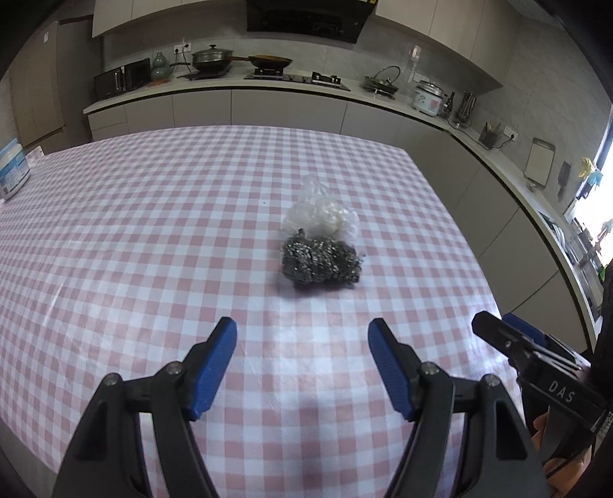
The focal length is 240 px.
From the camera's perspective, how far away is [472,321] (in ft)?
0.417

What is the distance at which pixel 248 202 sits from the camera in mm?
289

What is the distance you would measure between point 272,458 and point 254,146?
45.1 centimetres

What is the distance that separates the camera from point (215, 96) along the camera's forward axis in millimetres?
1179

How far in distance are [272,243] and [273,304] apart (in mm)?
73

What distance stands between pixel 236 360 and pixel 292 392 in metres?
0.051

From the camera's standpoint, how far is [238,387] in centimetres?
15.8

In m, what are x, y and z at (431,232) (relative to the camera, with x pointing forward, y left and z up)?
(0.309, -0.203, 0.043)

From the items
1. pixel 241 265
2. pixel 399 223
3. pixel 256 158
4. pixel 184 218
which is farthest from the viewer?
pixel 256 158

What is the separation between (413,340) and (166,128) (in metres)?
1.871

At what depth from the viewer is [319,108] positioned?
1.286m

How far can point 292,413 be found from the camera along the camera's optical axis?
151 millimetres

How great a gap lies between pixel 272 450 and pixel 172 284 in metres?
0.173

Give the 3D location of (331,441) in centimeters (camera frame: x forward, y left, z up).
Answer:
(13.9, -2.6, -13.9)

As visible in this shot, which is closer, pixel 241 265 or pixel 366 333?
pixel 366 333

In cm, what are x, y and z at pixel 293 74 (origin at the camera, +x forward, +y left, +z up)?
(136.3, 3.4, 142.0)

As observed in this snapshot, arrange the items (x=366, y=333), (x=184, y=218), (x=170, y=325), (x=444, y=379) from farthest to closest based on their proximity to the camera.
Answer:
(x=184, y=218) > (x=366, y=333) > (x=170, y=325) > (x=444, y=379)

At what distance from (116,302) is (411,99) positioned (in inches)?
93.50

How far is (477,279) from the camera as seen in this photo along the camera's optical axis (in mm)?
266

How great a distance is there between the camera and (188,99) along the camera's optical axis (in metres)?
1.158

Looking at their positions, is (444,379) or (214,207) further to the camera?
(214,207)

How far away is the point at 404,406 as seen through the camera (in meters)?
0.066

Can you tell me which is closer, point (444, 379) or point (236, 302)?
point (444, 379)
